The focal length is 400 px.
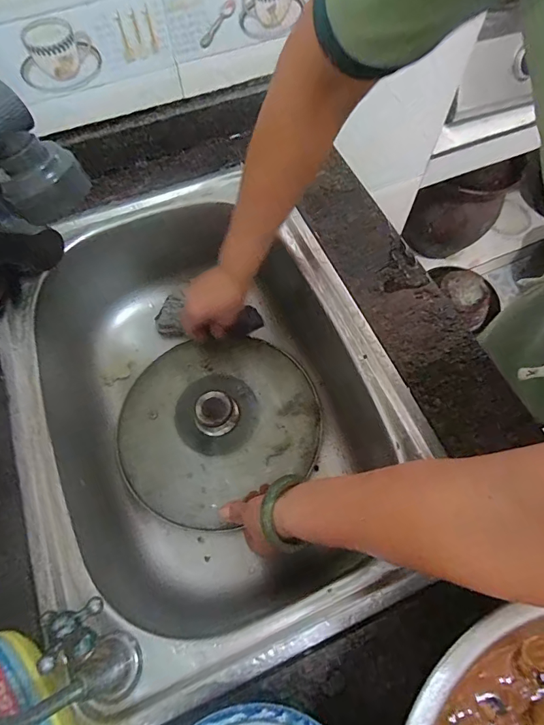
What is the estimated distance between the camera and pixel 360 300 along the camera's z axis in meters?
0.432

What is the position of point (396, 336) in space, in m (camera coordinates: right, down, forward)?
(0.130, -0.027, 0.416)

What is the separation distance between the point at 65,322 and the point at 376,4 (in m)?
0.470

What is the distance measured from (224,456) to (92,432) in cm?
17.5

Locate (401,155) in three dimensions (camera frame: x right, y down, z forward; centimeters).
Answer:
(24.0, -38.5, 74.2)

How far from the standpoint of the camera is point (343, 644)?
302 mm

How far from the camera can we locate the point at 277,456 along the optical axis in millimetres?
505

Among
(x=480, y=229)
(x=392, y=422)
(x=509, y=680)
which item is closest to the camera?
(x=509, y=680)

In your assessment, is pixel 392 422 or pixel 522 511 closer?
pixel 522 511

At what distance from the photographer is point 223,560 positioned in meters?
0.449

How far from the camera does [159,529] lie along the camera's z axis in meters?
0.467

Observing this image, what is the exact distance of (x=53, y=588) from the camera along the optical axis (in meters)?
0.312

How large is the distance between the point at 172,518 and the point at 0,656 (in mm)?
226

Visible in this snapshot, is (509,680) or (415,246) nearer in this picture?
(509,680)

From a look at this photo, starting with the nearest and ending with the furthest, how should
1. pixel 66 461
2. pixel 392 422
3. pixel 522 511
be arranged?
1. pixel 522 511
2. pixel 392 422
3. pixel 66 461

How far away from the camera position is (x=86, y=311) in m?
0.539

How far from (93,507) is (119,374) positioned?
0.178 m

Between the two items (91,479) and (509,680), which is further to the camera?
(91,479)

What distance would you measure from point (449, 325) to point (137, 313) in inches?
16.29

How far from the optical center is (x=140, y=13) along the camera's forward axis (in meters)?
0.409

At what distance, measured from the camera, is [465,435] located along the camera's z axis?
14.48 inches

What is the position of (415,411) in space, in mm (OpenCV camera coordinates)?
(137, 47, 381)

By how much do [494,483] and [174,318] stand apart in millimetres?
446
